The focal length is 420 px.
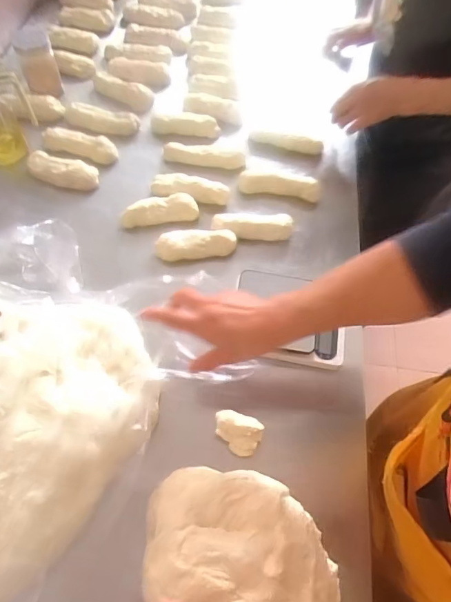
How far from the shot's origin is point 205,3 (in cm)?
108.6

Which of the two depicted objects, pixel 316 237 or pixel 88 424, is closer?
pixel 88 424

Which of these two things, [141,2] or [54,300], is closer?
[54,300]

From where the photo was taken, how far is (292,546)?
458 millimetres

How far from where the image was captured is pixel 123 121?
829 millimetres

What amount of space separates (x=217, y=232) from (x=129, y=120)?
0.332m

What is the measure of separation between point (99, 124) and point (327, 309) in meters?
0.644

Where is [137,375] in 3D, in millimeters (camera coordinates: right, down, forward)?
(-116, 99, 555)

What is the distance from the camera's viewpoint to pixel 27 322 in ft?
1.819

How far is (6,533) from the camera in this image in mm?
434

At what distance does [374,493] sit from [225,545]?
0.276 m

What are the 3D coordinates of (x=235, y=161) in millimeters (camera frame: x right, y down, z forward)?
(19, -263, 790)

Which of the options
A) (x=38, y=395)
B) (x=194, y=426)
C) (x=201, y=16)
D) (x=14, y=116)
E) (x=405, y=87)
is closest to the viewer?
(x=38, y=395)

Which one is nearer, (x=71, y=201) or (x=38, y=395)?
(x=38, y=395)

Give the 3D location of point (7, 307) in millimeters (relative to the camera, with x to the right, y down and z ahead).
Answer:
(-300, 9, 576)

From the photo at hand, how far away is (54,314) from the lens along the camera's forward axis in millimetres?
570

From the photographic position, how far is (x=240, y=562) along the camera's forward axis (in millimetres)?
438

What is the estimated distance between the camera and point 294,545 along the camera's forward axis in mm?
458

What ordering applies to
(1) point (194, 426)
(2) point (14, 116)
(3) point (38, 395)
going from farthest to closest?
(2) point (14, 116) > (1) point (194, 426) > (3) point (38, 395)

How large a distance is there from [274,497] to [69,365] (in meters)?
0.294

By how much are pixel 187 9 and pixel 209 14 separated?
0.072 metres

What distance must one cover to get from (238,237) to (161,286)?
186 millimetres

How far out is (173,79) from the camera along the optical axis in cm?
93.1
